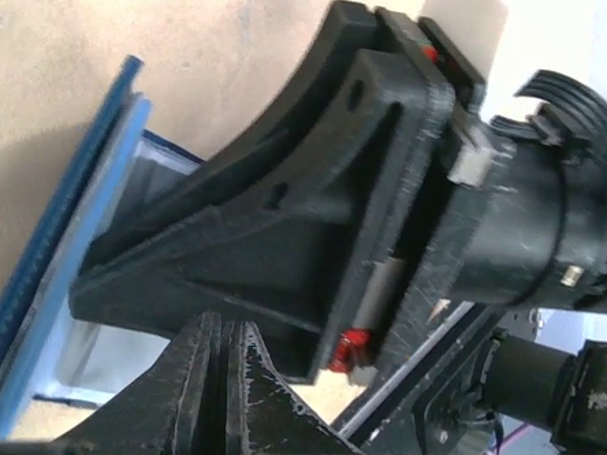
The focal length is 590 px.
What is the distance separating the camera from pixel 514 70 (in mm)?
139

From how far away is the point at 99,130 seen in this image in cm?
18.2

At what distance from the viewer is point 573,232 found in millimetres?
166

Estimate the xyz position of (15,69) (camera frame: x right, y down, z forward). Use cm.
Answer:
(-8.8, -4.9, 17.3)

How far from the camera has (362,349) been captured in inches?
6.94

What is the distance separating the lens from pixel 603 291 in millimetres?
180

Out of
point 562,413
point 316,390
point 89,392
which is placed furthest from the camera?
point 562,413

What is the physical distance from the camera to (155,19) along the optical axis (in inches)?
8.18

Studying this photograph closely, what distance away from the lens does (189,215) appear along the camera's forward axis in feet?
0.598

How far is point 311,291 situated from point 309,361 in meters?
0.022

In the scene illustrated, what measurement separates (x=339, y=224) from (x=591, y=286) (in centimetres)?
7.8

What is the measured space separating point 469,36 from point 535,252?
0.061 m

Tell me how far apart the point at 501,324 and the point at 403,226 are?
0.373 metres

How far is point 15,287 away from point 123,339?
0.178 ft

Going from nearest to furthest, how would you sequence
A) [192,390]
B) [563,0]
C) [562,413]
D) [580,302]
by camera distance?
[192,390], [563,0], [580,302], [562,413]

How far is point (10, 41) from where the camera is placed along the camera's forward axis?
0.170m

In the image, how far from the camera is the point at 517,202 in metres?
0.163

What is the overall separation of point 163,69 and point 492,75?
4.88 inches

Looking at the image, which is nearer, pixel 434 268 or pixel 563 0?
pixel 563 0

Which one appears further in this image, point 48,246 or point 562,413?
point 562,413

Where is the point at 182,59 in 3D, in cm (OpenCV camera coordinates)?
(-4.6, -6.4, 22.0)

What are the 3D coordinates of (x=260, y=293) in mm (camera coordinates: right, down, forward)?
(-13, 19, 168)

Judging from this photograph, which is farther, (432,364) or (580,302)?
(432,364)
